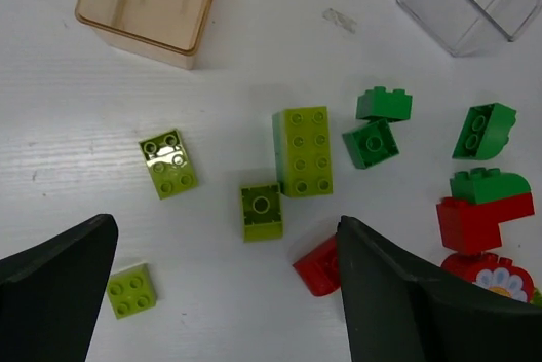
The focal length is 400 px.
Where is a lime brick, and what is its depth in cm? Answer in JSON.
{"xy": [301, 130], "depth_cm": 28.6}
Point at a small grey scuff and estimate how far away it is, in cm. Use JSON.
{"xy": [340, 20], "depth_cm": 33.1}
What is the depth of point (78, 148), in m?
0.319
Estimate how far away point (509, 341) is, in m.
0.050
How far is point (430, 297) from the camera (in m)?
0.073
